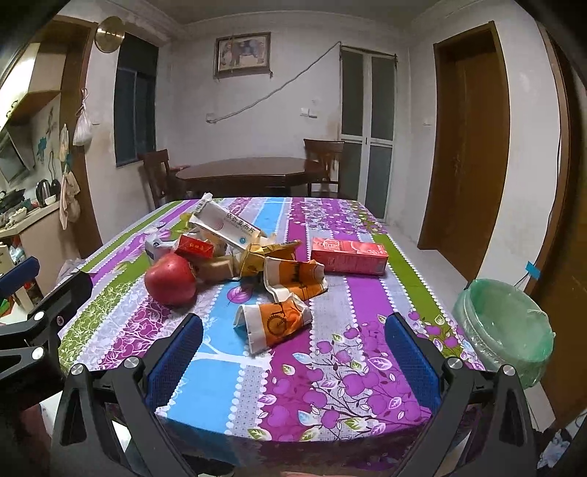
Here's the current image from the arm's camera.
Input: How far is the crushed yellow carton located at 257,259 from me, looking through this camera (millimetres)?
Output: 314 millimetres
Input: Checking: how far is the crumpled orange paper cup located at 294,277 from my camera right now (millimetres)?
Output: 337 millimetres
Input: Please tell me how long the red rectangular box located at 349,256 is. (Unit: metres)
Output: 0.132 metres
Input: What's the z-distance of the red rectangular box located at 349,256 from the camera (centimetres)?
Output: 36.7 centimetres
